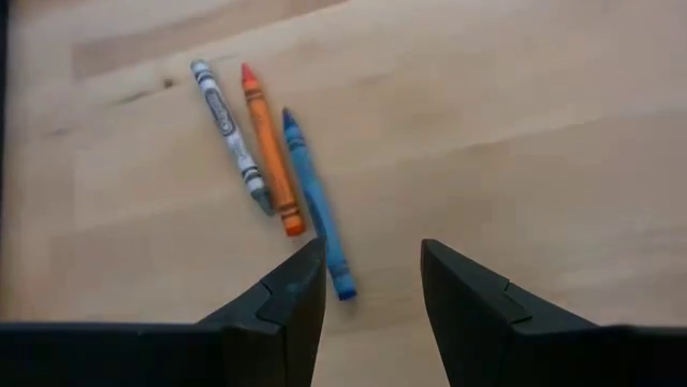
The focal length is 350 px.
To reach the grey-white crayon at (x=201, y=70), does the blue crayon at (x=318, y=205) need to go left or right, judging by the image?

Left

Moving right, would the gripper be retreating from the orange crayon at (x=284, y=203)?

Yes

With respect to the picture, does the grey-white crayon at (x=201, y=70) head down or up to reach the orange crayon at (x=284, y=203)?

Down

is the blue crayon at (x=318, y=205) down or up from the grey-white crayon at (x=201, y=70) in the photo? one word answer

Down

